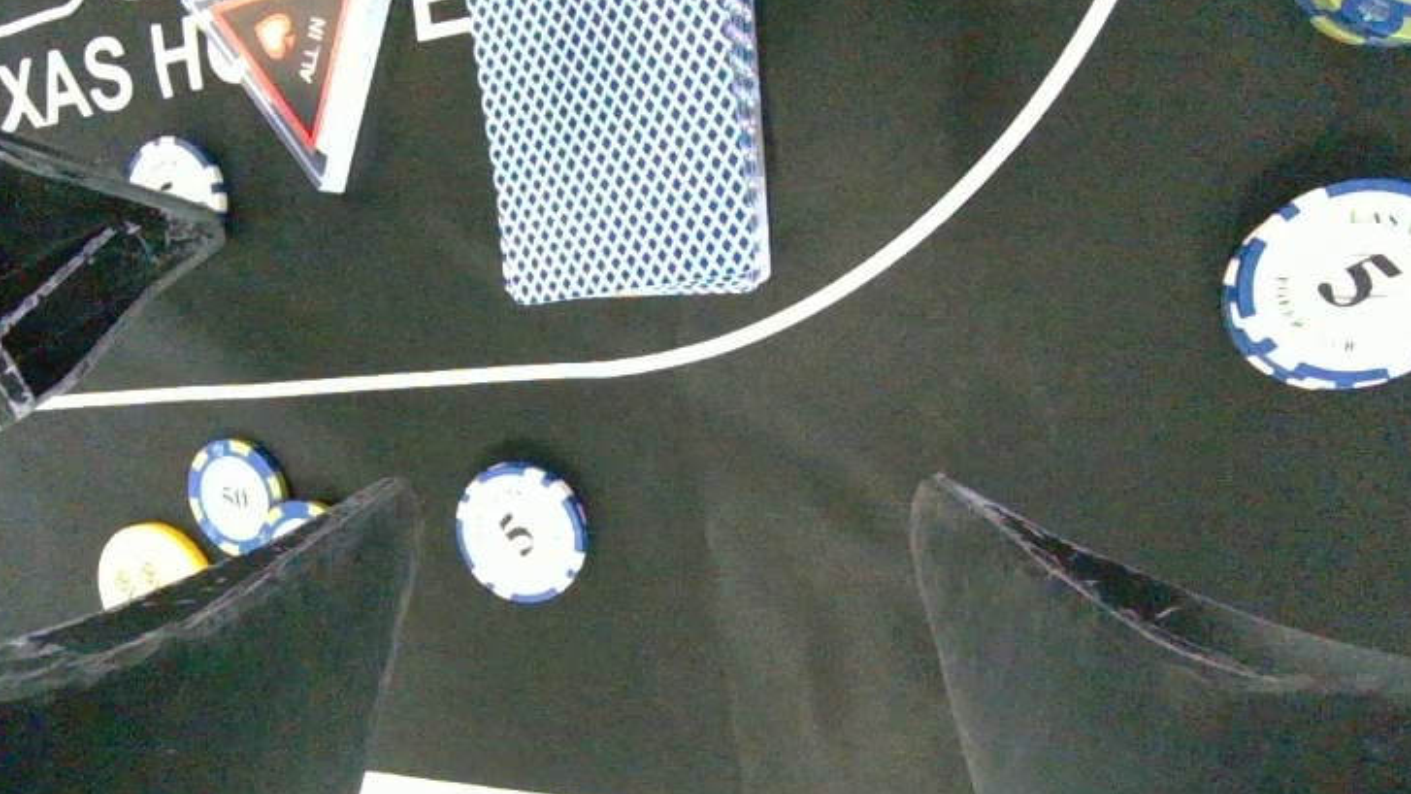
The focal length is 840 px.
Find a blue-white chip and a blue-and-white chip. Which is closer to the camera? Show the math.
Blue-white chip: at (523, 534), depth ≈ 23.7 cm
Blue-and-white chip: at (237, 482), depth ≈ 27.2 cm
Comparison: 23.7 < 27.2
Answer: blue-white chip
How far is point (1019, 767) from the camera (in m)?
0.104
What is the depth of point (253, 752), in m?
0.092
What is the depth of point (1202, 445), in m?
0.185
